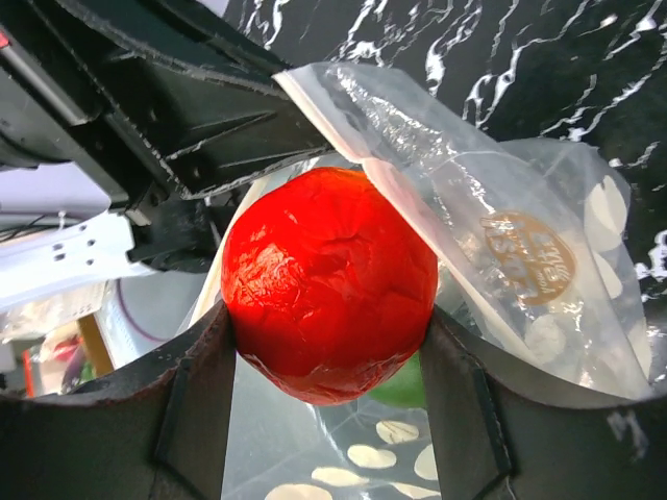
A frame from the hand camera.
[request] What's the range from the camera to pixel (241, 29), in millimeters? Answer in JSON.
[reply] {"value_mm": 500}
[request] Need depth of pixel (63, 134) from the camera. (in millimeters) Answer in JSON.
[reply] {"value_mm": 142}
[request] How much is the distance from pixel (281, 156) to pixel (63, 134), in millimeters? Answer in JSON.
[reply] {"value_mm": 79}
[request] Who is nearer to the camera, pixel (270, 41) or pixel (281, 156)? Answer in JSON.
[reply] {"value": "pixel (281, 156)"}
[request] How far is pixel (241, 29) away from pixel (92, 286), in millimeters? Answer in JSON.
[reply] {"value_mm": 579}
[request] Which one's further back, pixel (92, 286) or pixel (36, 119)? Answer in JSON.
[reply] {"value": "pixel (92, 286)"}
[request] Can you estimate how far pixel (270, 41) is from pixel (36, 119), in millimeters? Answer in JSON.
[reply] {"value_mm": 385}
